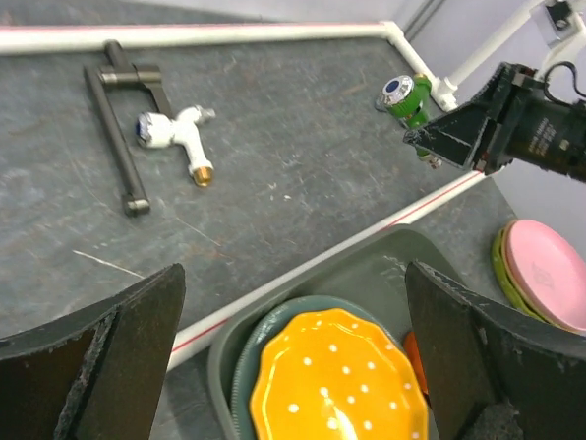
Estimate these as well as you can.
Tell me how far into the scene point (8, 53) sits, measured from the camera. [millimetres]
Roughly 422 mm
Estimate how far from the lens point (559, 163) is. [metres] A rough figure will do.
Roughly 0.33 m
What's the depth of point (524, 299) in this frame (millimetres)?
Roughly 586 mm
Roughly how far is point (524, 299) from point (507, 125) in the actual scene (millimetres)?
Roughly 364 mm
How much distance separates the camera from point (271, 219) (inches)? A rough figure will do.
Roughly 19 in
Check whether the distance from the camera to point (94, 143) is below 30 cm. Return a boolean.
False
